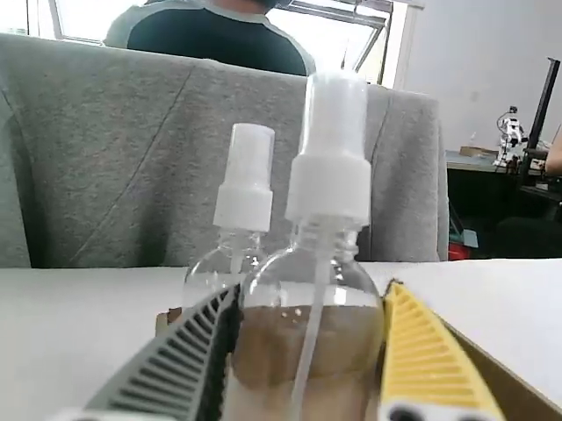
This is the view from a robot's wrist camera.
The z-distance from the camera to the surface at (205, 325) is 0.1 metres.
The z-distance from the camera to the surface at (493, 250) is 1.5 metres.
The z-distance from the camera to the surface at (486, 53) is 2.6 metres.
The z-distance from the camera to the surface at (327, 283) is 0.1 metres.
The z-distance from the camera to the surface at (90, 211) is 0.4 metres.
